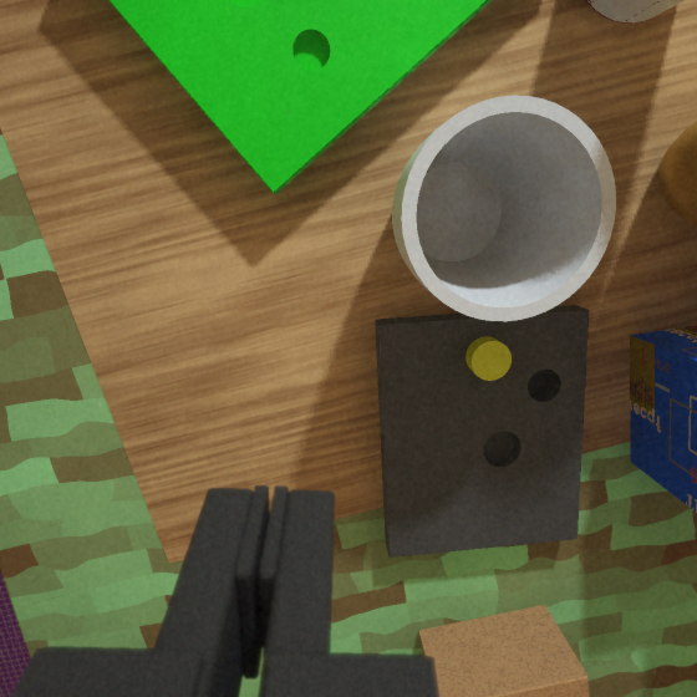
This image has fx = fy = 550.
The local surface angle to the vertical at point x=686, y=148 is 11°.
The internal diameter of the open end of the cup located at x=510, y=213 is 6 cm.
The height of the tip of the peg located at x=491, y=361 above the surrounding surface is 1 cm.
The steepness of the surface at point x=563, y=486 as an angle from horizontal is 0°.
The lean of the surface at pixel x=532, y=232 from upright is 10°.
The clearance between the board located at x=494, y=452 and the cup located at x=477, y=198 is 2 cm.
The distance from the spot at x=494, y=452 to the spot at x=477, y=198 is 13 cm.
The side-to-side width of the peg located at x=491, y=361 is 2 cm.
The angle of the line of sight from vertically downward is 15°.
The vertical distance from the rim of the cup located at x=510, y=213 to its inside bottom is 7 cm.
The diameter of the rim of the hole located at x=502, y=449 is 2 cm.
